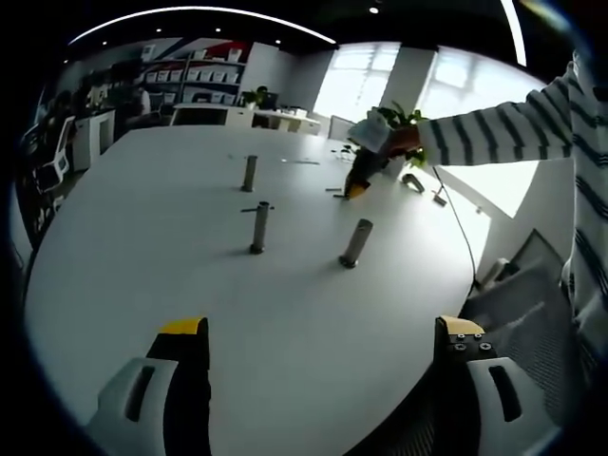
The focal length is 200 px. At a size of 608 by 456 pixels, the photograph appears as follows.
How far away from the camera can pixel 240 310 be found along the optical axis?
0.167 m

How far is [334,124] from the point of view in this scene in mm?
1577

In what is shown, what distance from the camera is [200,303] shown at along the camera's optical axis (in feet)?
0.512

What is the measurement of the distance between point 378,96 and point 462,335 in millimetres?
3506

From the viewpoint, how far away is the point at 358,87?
2.847 m

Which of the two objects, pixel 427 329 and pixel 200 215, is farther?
pixel 200 215

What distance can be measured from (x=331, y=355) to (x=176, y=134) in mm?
865

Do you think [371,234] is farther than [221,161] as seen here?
No

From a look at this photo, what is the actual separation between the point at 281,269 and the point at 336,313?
7.9 cm

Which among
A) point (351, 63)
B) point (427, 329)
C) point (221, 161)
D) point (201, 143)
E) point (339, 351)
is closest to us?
point (339, 351)

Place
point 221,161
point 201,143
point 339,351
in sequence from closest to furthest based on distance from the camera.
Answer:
point 339,351 < point 221,161 < point 201,143

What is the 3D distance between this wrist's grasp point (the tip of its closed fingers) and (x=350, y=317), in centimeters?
9.3

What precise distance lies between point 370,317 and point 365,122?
32.6 cm

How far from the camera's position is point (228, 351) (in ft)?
0.431

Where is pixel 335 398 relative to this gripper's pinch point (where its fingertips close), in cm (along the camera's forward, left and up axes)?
(0.7, -1.1, -7.7)

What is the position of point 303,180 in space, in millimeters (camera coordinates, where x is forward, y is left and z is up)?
(474, 35, 124)

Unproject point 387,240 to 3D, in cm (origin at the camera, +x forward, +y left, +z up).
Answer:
(35.5, -12.7, -1.5)

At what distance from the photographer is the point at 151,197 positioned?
0.247 m

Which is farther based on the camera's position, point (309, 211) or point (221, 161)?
point (221, 161)

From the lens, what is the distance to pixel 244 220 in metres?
0.279

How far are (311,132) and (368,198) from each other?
2983mm

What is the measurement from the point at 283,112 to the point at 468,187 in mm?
3154

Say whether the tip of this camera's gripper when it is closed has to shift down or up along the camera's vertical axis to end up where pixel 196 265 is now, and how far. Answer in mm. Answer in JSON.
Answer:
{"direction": "up", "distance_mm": 23}

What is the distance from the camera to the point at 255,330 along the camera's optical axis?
0.512 feet

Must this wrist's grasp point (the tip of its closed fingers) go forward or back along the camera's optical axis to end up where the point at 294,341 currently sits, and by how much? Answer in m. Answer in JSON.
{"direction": "forward", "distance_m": 0.044}

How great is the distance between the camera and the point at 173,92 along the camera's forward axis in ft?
9.077

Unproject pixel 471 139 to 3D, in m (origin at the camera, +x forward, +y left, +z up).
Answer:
(0.241, -0.261, 0.159)
